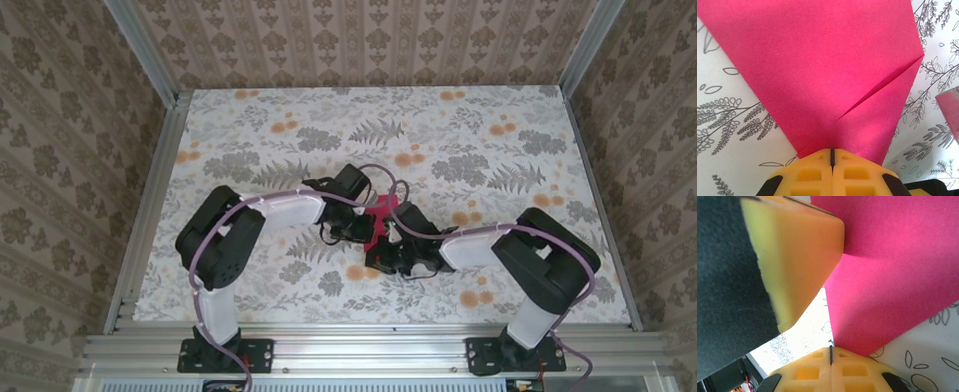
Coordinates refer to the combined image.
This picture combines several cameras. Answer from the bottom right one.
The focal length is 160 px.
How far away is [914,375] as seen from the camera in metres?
0.06

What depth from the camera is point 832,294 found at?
77 mm

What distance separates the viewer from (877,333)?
6.6 cm

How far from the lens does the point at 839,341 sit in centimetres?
8.6

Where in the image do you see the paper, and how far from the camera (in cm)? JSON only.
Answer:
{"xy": [893, 269], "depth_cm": 5.2}

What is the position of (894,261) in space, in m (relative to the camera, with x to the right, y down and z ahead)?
(0.021, -0.010, 0.051)

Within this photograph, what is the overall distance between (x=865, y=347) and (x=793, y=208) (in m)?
0.06

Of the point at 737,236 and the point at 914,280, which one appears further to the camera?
the point at 914,280

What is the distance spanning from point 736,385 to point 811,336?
0.33 meters

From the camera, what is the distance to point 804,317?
0.11 meters

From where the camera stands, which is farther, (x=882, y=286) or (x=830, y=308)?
(x=830, y=308)

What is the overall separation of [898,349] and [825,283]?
1.69 inches

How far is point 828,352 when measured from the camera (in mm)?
81

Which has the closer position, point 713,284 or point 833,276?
point 713,284

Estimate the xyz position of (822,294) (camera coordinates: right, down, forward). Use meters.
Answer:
(-0.004, 0.000, 0.085)

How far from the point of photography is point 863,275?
0.203ft

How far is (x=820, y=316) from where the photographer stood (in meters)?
0.09
